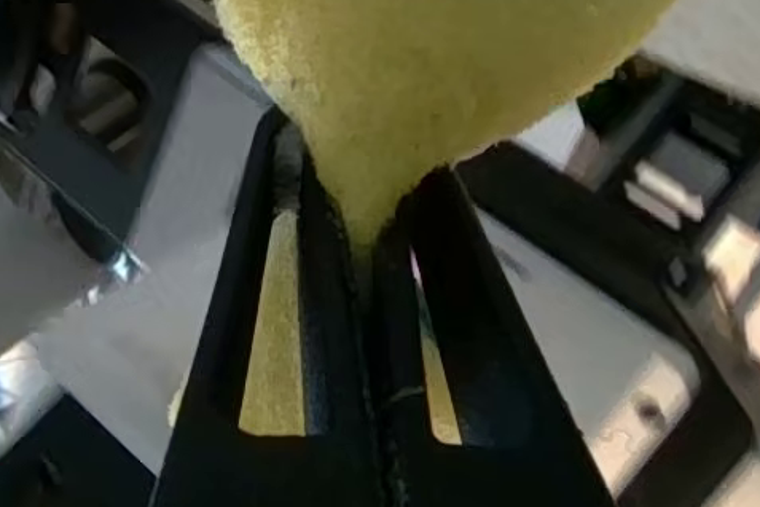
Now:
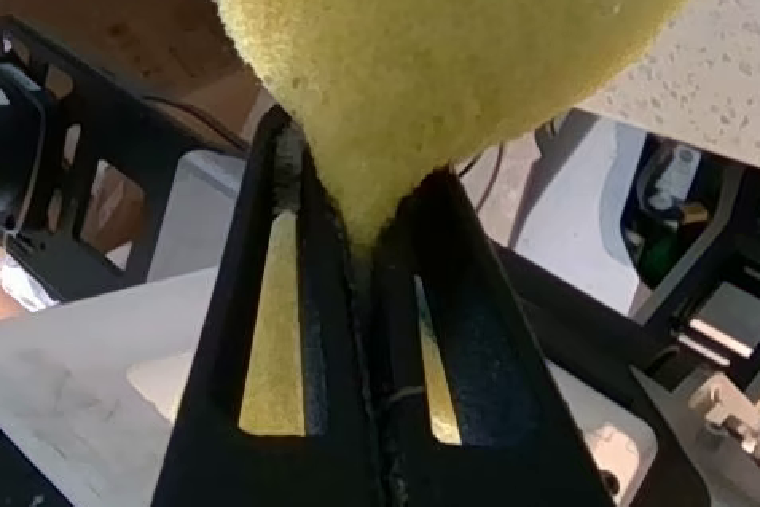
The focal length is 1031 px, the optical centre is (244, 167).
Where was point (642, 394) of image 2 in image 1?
[675, 314]
